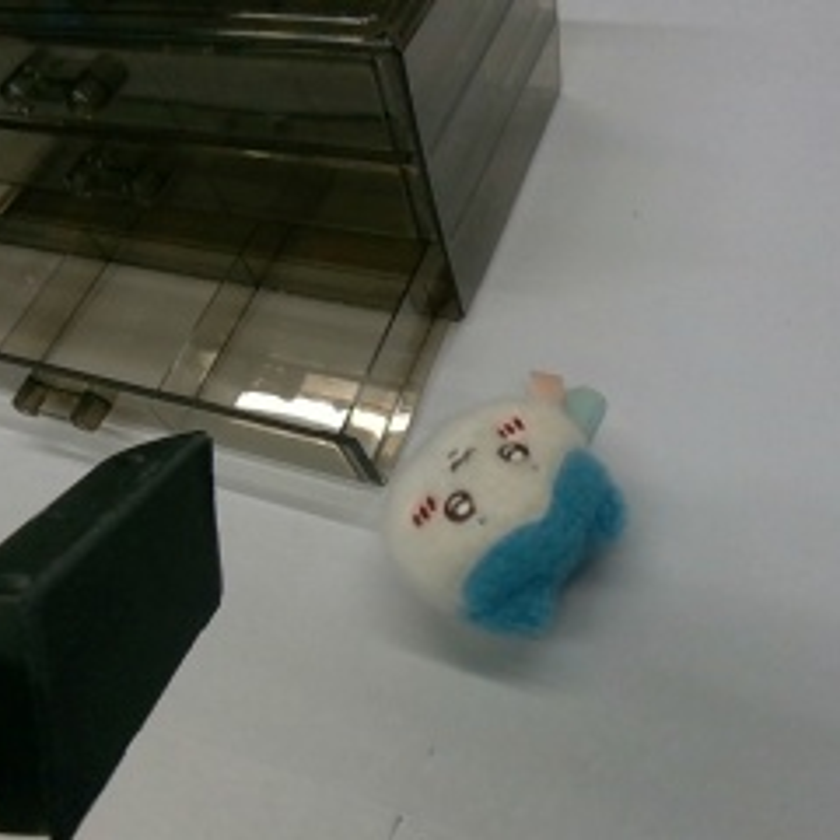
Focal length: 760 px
| deeper of the bottom drawer located at (243, 358) and the plush toy located at (502, 498) | the bottom drawer |
| the plush toy located at (502, 498) width estimate | 5.1 cm |
